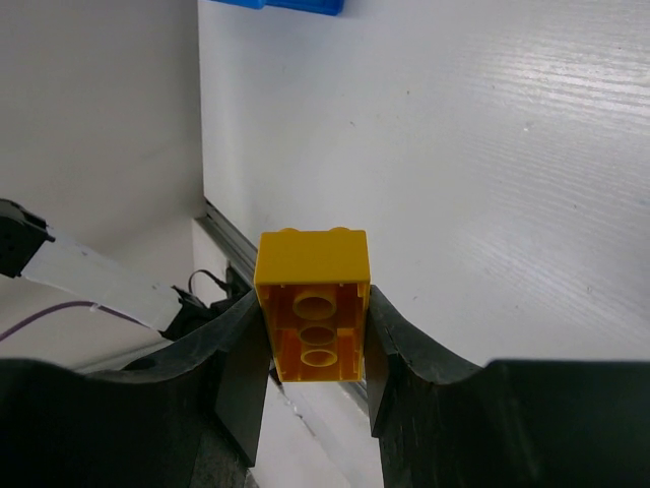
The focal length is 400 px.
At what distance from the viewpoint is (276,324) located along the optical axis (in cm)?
12.9

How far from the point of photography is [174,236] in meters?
0.852

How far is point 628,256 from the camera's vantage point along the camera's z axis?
220 mm

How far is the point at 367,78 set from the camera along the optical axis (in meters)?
0.362

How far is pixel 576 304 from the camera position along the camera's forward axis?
0.815 feet

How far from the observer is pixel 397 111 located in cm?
34.0

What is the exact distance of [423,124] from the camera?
32.1cm

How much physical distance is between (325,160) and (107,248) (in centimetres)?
56.7

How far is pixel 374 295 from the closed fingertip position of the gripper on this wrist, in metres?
0.028

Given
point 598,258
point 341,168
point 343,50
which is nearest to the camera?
point 598,258

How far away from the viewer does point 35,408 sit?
0.035m

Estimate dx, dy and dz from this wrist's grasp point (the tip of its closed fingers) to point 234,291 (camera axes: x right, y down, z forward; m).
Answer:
(-0.174, 0.071, 0.567)

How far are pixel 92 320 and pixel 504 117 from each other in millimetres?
863

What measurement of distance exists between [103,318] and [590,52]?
0.913m

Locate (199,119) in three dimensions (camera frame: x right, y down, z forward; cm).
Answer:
(-26.1, -23.6, 77.0)

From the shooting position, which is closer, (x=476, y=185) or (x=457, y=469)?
(x=457, y=469)

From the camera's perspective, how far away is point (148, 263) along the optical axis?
848 mm

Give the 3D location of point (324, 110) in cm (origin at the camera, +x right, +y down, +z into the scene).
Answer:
(-1.0, -13.8, 42.2)

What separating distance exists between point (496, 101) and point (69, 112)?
676mm

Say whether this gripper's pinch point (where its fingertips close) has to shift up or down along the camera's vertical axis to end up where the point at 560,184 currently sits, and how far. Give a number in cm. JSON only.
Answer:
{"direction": "up", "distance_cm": 5.4}

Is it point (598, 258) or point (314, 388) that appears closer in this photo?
point (598, 258)

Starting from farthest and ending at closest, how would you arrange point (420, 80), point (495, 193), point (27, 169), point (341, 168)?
1. point (27, 169)
2. point (341, 168)
3. point (420, 80)
4. point (495, 193)

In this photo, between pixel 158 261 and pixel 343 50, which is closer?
pixel 343 50

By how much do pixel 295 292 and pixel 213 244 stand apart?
68.8cm

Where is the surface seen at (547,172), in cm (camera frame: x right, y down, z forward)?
(13.4, -4.3, 24.8)

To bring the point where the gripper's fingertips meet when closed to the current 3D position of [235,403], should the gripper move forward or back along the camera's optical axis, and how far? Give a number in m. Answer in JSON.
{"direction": "back", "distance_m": 0.060}

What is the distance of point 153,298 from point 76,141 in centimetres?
33.7
